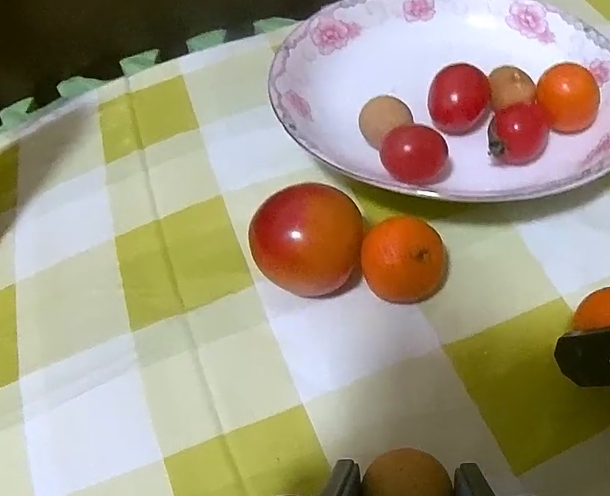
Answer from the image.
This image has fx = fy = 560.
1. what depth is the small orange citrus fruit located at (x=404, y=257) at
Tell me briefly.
20.2 centimeters or so.
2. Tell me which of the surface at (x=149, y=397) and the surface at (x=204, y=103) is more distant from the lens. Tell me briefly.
Farther: the surface at (x=204, y=103)
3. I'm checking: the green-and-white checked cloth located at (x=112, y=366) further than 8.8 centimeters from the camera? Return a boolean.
true
